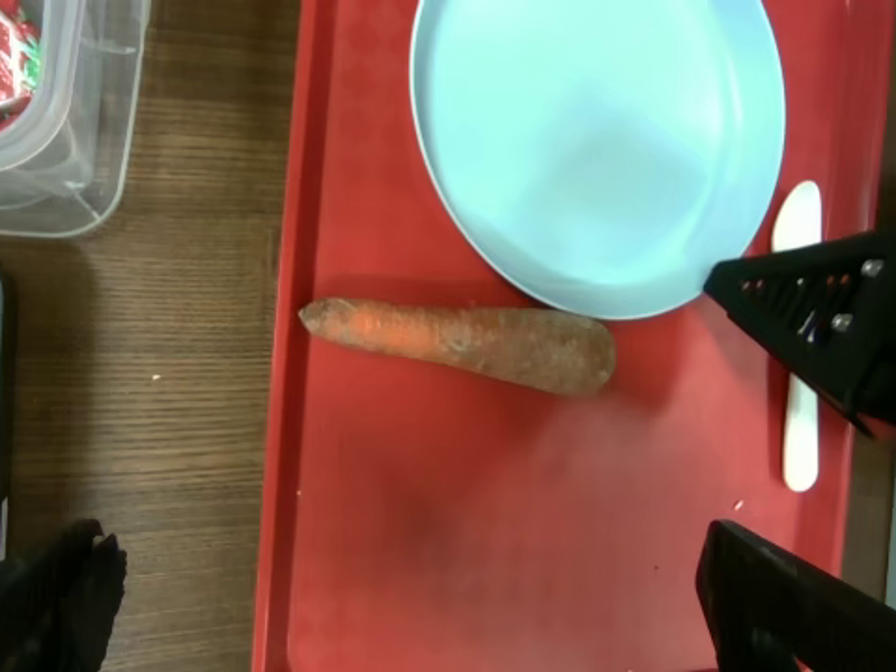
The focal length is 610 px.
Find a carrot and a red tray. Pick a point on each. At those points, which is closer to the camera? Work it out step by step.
Carrot: pixel (534, 348), depth ≈ 23.9 cm
Red tray: pixel (490, 510), depth ≈ 26.8 cm
Compare the depths: 23.9 < 26.8
Closer to the camera: carrot
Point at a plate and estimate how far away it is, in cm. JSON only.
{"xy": [602, 103], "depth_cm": 27.1}
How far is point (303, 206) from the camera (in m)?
0.235
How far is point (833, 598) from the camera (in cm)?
6.7
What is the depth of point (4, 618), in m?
0.070
